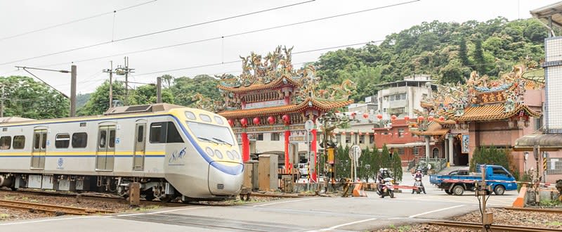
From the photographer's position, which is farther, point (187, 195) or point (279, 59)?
point (279, 59)

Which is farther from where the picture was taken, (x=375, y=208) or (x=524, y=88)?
(x=524, y=88)

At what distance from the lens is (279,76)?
35281mm

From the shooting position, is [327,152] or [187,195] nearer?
[187,195]

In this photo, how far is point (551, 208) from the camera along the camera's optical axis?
56.0 ft

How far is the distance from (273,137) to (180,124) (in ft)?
141

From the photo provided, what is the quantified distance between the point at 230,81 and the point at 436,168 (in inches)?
907

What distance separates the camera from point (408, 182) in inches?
1575

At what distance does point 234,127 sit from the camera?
39.8 m

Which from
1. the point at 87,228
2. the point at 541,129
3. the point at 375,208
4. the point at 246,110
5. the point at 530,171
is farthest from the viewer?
the point at 246,110

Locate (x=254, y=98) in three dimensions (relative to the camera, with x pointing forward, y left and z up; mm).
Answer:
(38469, 1887, 1233)

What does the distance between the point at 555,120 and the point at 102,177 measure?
16.1m

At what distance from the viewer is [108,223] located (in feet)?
41.2

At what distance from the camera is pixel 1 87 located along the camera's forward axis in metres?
54.1

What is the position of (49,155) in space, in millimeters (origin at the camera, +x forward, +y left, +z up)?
(21516, 9272, -1562)

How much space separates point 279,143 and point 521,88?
28.6m

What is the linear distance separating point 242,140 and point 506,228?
29.5 metres

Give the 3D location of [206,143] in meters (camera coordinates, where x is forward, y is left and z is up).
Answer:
(16.75, 2.33, -0.87)

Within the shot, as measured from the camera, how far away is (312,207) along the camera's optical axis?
647 inches

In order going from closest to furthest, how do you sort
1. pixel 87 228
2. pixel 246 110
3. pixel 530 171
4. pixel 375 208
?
pixel 87 228 → pixel 375 208 → pixel 530 171 → pixel 246 110

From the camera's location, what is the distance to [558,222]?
13484 mm

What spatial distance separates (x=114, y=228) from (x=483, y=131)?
32621mm

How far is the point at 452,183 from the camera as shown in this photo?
27.3 meters
